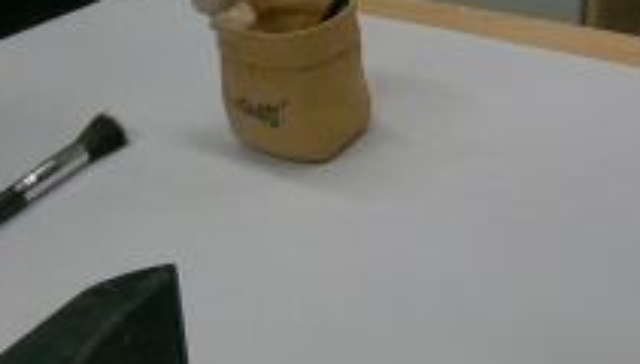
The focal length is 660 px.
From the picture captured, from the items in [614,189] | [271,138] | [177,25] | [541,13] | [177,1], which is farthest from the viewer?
[541,13]

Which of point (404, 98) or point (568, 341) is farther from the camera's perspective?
point (404, 98)

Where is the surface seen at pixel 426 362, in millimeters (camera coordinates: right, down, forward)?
(41, 70, 249)

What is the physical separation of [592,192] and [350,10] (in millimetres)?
157

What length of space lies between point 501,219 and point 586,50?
24.5 centimetres

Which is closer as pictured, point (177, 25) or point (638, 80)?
point (638, 80)

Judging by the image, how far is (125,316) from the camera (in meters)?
0.077

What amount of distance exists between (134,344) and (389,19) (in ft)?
1.646

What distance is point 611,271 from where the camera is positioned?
27.0 cm

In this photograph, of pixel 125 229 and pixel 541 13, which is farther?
pixel 541 13

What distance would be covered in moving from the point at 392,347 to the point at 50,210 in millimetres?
221

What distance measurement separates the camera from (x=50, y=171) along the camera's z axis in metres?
0.405

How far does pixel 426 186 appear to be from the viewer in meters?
0.348

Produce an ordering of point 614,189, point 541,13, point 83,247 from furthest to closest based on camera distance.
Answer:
point 541,13, point 83,247, point 614,189

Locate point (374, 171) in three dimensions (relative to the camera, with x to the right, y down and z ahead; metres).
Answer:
(0.031, -0.006, 0.367)

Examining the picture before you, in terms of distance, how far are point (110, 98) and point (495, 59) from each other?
0.272 meters

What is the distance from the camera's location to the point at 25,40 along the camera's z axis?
63.1 cm

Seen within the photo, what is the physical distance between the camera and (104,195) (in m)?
0.392

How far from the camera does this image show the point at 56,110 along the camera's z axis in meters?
0.496

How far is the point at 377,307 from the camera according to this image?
27.8 centimetres

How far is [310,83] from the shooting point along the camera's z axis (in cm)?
35.8

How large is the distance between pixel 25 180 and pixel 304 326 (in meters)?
0.206

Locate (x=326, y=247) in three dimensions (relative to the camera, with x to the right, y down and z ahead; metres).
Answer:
(0.004, 0.032, 0.319)
